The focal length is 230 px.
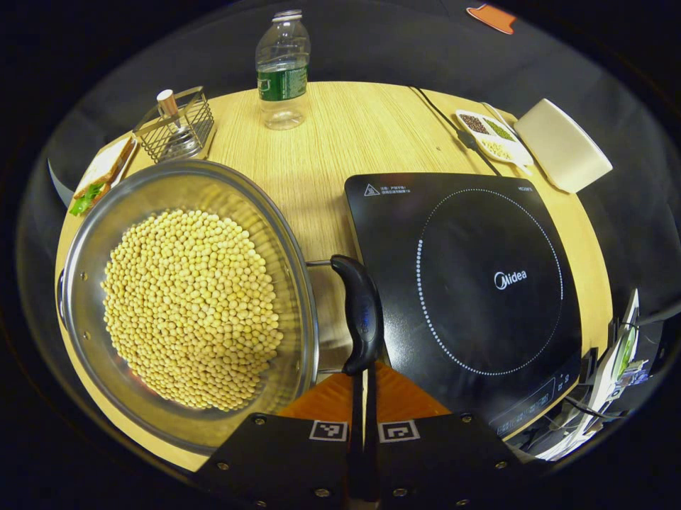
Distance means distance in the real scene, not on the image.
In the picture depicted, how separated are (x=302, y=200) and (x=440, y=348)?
178 millimetres

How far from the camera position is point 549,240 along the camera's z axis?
158 millimetres

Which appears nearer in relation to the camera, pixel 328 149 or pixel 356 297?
pixel 356 297

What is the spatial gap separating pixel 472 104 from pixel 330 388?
1.816ft

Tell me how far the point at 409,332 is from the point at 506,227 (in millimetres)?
136

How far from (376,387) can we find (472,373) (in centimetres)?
7.9

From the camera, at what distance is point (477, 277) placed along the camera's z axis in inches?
5.59

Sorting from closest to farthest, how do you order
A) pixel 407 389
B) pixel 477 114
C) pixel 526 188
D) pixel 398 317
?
pixel 407 389 → pixel 398 317 → pixel 526 188 → pixel 477 114

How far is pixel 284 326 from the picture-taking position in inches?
6.26

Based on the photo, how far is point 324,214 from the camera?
199 millimetres

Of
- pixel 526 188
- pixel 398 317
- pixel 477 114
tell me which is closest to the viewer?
pixel 398 317

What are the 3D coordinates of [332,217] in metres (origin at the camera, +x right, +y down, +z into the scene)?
(-0.007, -0.037, 0.198)

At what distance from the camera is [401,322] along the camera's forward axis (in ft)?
0.42

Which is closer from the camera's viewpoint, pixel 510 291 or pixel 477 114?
pixel 510 291

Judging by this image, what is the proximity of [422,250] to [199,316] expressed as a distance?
182mm

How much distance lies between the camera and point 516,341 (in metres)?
0.12

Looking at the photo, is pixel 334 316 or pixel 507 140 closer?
pixel 334 316

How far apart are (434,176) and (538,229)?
126 millimetres

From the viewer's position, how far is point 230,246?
17.6 cm

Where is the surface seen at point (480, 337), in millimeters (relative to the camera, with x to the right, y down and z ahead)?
(97, 65, 126)

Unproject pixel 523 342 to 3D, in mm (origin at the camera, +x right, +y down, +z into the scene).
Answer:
(145, 79, 124)

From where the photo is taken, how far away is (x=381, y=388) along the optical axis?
0.09m

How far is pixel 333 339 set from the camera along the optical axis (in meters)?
0.17
